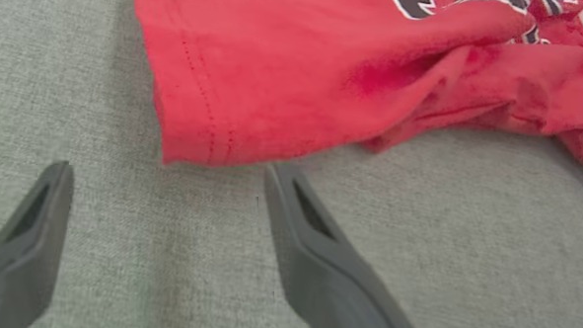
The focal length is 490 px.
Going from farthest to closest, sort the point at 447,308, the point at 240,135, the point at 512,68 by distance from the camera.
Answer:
1. the point at 512,68
2. the point at 447,308
3. the point at 240,135

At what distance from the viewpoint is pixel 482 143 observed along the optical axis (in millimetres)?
250

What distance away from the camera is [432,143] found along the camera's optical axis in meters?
0.232

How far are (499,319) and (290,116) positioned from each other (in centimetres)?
10.8

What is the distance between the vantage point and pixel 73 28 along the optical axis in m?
0.175

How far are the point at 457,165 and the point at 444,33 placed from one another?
5.7 centimetres

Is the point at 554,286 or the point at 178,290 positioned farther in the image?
the point at 554,286

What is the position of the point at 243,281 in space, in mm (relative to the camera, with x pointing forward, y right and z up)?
(150, -15, -36)

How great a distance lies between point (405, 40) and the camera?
0.629 feet

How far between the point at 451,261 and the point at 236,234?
8.3 centimetres

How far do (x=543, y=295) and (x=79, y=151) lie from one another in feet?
0.580

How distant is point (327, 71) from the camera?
15.7cm

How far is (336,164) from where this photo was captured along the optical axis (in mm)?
196

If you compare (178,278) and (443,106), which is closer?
(178,278)

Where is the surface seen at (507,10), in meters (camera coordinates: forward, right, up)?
(0.266, 0.104, 0.076)

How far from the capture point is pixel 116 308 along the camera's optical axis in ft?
0.416

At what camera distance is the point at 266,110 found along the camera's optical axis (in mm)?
136

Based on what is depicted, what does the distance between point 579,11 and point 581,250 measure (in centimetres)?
19.2

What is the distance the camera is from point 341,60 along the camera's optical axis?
163mm

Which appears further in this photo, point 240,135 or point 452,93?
point 452,93

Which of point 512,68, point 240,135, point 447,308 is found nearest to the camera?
point 240,135

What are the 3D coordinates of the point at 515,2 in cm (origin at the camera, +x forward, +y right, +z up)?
(27.9, 11.4, 8.4)

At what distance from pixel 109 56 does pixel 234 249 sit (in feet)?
0.286
